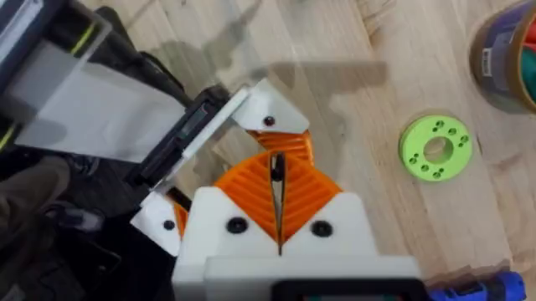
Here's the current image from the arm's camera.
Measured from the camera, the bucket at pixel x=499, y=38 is 0.326 meters away.
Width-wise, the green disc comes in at 0.090 meters.
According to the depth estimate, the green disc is 0.413 meters from the camera.
